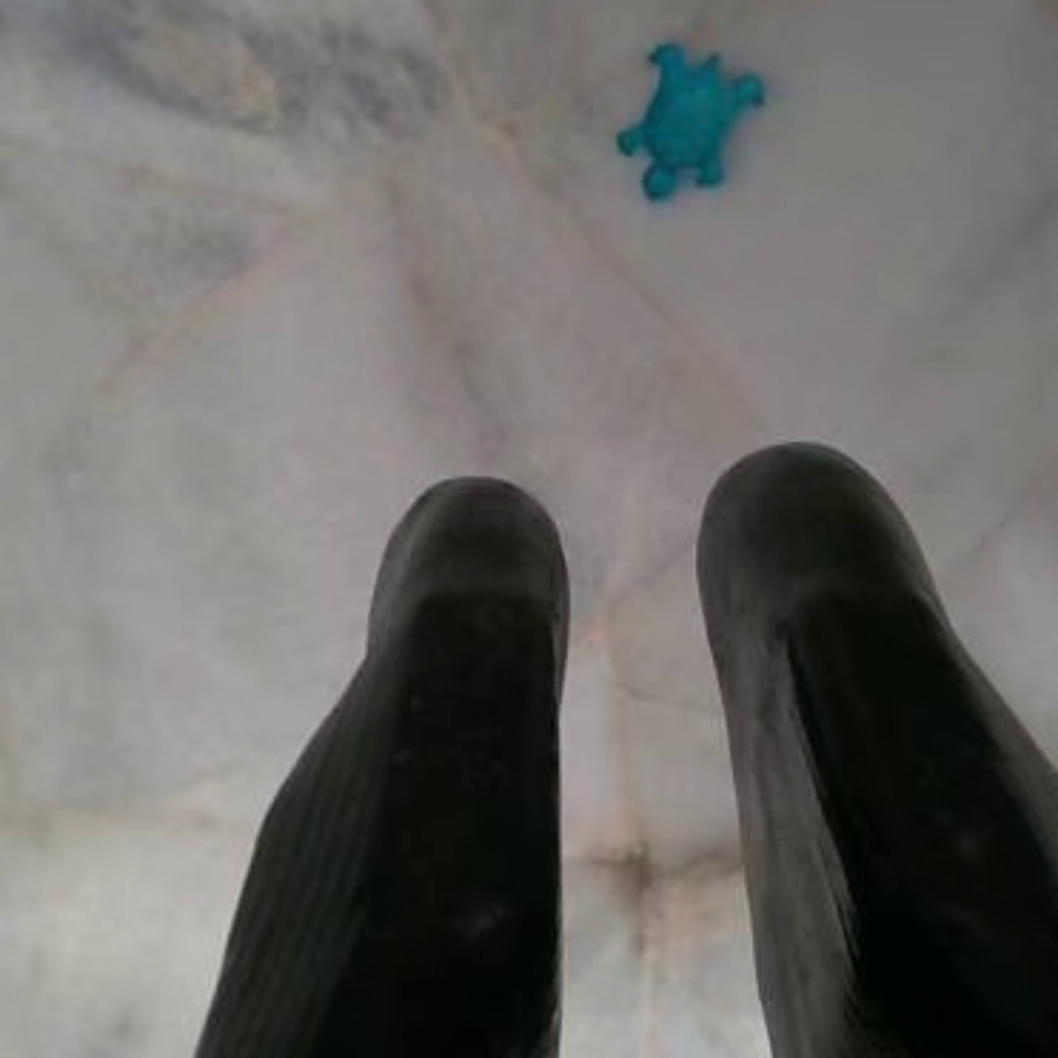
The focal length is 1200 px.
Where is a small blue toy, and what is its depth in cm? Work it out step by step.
Pixel: (682, 132)
Edge pixels: (647, 195), (716, 58)
Span in pixels = √((716 - 647)² + (195 - 58)²) = 153 px
Actual span ≈ 9.2 cm
Depth = focal length · actual span / span in pixels = 1200 · 9.2 / 153 = 72.2 cm
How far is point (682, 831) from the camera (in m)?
0.692
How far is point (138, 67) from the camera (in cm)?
77.6
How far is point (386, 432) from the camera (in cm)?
73.3
